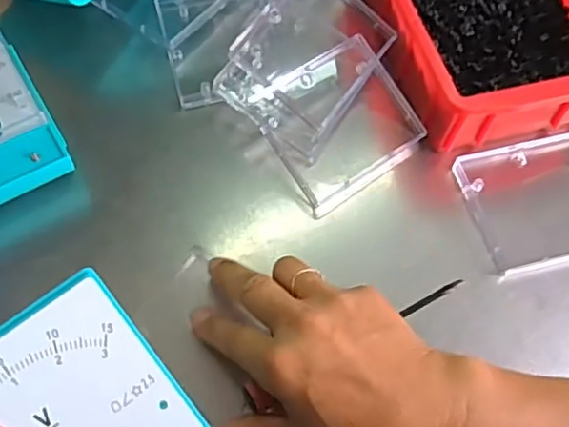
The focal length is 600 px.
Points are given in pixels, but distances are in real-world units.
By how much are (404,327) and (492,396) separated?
0.051 metres

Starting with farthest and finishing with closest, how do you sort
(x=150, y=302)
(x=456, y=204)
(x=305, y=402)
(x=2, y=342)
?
(x=456, y=204) > (x=150, y=302) > (x=305, y=402) > (x=2, y=342)

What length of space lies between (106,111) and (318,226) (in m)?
0.177

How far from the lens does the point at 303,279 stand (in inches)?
12.48

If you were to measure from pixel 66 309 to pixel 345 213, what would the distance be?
214mm

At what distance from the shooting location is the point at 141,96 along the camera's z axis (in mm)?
441

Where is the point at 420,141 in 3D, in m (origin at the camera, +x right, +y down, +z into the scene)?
(0.095, -0.050, 0.429)

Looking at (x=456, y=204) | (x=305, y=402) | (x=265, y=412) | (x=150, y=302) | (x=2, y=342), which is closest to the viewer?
(x=2, y=342)

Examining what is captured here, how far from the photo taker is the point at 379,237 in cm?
40.0

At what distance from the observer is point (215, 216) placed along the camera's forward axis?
0.399 meters

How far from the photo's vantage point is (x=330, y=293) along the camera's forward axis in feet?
1.001

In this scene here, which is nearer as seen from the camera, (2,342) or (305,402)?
(2,342)

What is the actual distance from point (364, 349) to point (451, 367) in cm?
4.1

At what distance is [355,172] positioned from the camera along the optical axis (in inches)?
16.30

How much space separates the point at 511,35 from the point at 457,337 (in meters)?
0.217

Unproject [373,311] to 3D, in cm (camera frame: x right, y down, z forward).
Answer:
(4.4, 4.9, 30.2)

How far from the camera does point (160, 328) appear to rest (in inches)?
14.38

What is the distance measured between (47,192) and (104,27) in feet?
0.571

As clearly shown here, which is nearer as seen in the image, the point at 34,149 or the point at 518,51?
the point at 34,149

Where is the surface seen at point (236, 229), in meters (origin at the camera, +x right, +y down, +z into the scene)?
(-0.032, 0.011, 0.394)

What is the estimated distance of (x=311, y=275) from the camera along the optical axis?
0.319 m

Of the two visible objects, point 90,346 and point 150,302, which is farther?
point 150,302

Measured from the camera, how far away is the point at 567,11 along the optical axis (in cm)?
44.1
